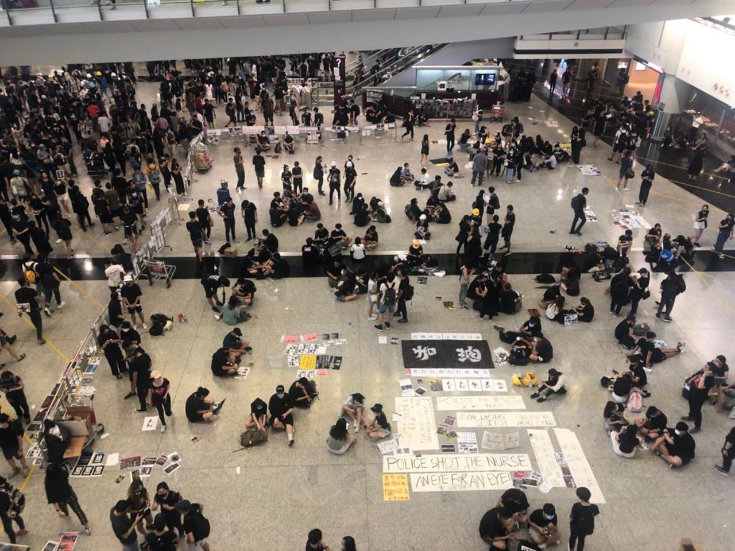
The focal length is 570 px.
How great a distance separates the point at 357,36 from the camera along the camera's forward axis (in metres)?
16.7

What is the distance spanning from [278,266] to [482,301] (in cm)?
574

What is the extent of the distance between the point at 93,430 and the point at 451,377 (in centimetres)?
728

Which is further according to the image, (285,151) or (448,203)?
(285,151)

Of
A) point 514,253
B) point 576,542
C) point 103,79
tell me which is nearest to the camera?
point 576,542

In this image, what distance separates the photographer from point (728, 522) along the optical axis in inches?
376

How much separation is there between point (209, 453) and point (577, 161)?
63.7 ft

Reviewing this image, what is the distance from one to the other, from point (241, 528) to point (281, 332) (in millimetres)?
5179

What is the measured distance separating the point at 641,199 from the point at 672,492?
12.7m

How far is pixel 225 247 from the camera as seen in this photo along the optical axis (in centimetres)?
1700

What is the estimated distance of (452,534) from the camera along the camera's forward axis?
30.6 feet

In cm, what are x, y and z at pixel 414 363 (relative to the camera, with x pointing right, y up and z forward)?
(107, -198, 1286)

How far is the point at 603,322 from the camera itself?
14.2m

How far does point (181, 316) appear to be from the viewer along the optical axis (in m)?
14.2

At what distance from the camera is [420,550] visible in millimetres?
9109

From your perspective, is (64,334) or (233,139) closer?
(64,334)

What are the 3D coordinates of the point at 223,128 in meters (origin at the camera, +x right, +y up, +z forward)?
(-6.63, 6.77, 26.23)

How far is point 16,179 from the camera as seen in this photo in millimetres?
18766

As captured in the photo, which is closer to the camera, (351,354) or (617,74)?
(351,354)

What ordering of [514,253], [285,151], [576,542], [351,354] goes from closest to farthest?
[576,542]
[351,354]
[514,253]
[285,151]

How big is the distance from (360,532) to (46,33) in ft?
50.8

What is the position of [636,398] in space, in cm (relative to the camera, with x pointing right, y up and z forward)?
(546, -249, 1155)

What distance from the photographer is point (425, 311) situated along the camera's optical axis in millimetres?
14625
